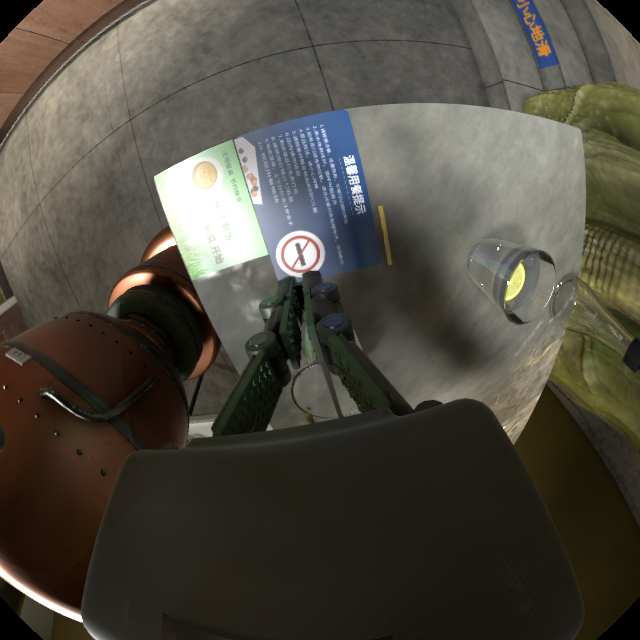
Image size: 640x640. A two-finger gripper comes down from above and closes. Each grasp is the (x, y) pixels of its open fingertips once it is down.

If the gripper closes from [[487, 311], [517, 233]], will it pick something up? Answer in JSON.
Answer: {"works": true}

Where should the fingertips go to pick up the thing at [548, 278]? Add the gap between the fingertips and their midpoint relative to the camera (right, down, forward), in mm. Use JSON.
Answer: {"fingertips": [[482, 303], [515, 234]], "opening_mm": 90, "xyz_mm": [204, -57, 235]}

